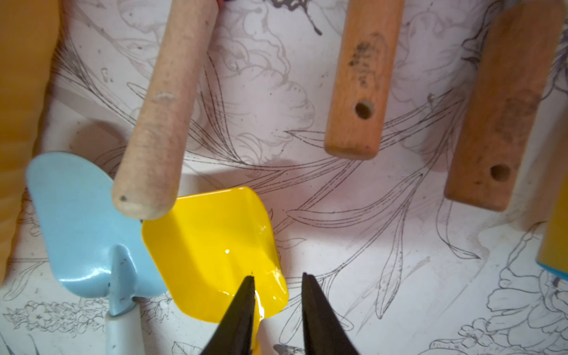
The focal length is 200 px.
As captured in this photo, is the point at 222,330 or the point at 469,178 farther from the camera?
the point at 469,178

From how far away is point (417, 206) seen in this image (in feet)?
0.39

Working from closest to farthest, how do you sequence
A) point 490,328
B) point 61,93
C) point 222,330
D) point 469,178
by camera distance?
point 222,330
point 469,178
point 61,93
point 490,328

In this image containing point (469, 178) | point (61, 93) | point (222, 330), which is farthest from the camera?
point (61, 93)

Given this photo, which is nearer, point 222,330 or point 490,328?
point 222,330

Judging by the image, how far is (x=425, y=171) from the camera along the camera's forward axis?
11.2 cm

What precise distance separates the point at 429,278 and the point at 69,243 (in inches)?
8.66

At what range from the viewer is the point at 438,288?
130mm

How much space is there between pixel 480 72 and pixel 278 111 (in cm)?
9.3

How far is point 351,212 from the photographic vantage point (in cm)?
11.9

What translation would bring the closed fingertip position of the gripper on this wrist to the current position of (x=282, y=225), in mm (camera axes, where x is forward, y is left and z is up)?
(27, -2, 22)

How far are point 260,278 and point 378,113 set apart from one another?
0.11 metres

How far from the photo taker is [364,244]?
124mm

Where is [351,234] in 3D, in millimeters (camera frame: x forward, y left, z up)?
(122, -44, -35)

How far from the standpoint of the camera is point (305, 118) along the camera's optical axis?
0.11 m

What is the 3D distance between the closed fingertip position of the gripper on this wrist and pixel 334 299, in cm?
6.0

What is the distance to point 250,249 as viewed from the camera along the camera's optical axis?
121mm

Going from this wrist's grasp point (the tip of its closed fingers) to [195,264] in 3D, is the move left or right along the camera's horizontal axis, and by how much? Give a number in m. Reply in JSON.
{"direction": "left", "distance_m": 0.053}

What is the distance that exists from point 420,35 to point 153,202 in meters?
0.14

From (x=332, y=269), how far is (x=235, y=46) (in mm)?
132

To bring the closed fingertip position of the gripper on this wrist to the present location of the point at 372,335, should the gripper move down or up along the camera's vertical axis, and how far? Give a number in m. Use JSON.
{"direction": "down", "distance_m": 0.055}

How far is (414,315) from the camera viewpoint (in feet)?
0.44

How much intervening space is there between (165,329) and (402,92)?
0.21 m

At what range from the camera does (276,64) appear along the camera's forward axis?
4.00 inches

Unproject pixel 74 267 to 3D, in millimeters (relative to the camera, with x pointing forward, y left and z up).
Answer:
(122, 125, -53)

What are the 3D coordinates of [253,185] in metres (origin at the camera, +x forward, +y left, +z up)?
(0.116, 0.015, -0.006)

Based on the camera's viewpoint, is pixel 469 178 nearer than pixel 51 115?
Yes
